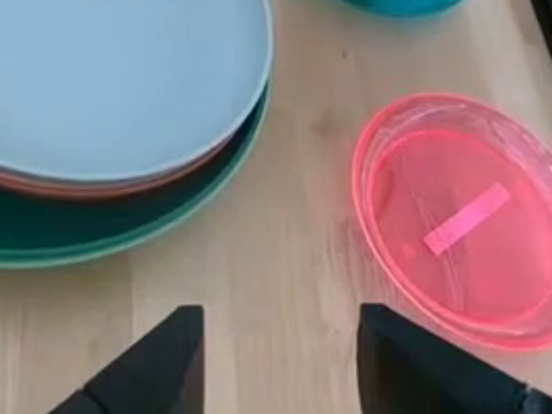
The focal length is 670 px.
Is point (258, 355) at a shallower depth than point (495, 202)? Reply YES or NO. Answer: YES
Which of these two is further from the camera: point (466, 371), point (462, 182)? Reply in plain English. Answer: Point (462, 182) is the more distant one.
How far is point (274, 69) from where the picture was taken? In mm, please. Reply in plain English. Answer: The depth is 385 millimeters.
From the camera, how far is point (540, 264)? In mm, please. Reply in plain English. Answer: It's about 384 millimeters away.
If you measured straight from point (258, 355) to point (495, 202) with a ruler, what would you get? In mm, please. Reply in plain English. Answer: roughly 177 millimeters
what depth is point (242, 186) at
In mm, please. Reply in plain English. Answer: It's roughly 340 millimeters from the lens.
